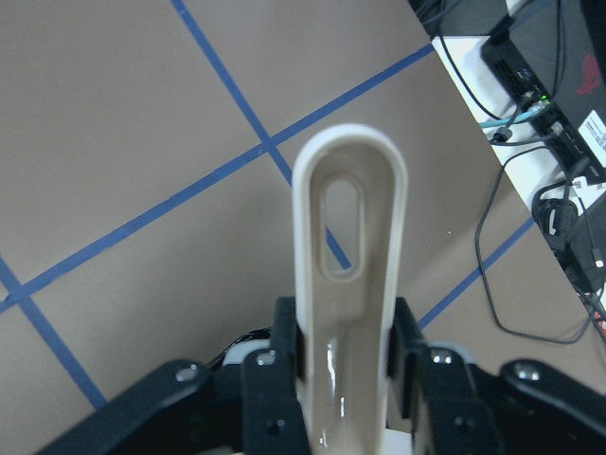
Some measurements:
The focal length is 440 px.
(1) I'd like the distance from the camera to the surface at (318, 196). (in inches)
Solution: 5.9
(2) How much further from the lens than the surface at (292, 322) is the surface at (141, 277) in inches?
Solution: 9.1
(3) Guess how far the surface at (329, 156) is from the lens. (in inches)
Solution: 5.4
